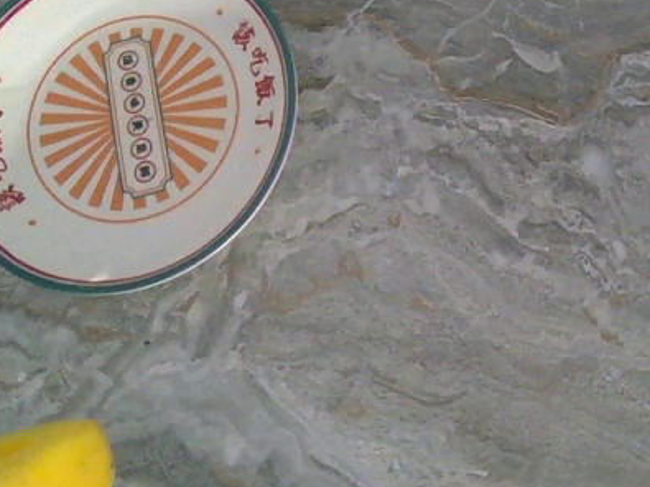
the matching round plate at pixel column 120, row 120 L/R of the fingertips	Left.
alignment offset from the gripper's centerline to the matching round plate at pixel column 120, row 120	17 cm left and 4 cm down.
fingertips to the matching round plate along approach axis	28 cm.
